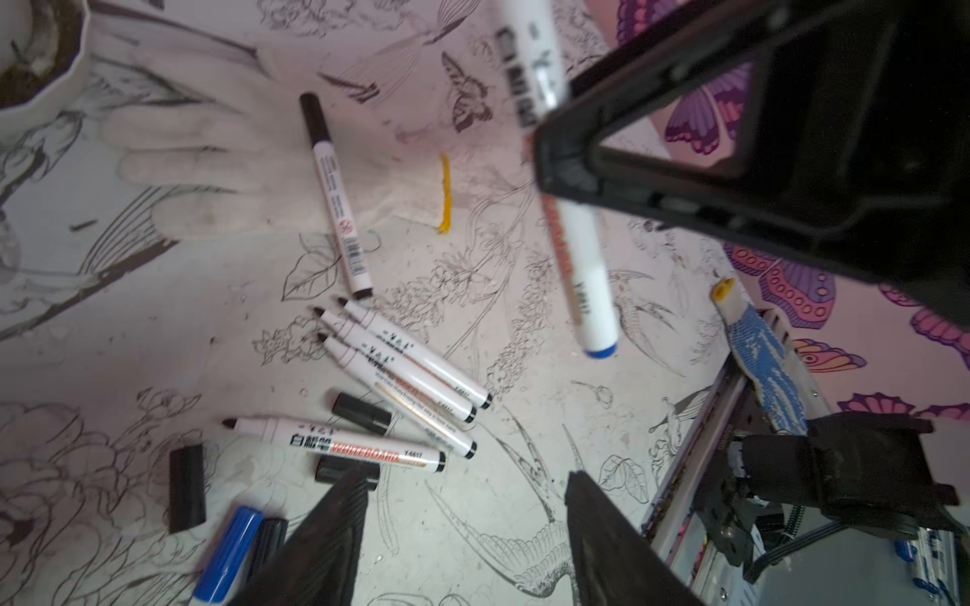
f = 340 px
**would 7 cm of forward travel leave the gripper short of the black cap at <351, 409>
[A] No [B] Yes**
[B]

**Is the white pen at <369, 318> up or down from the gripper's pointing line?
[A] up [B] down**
[B]

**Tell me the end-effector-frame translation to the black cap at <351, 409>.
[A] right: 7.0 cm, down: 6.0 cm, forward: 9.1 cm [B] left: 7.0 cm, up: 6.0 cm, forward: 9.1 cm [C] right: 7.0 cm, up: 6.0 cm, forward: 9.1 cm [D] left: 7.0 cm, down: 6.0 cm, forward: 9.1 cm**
[D]

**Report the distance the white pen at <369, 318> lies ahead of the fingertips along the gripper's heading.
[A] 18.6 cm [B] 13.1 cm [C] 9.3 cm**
[B]

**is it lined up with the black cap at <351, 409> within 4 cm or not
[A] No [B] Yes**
[A]

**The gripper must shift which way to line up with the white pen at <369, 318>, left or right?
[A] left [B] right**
[A]

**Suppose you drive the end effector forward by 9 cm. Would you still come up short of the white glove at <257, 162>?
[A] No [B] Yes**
[B]

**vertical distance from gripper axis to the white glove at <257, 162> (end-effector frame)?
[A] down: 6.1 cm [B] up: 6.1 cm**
[B]

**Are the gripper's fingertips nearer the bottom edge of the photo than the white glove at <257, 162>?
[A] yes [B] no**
[A]

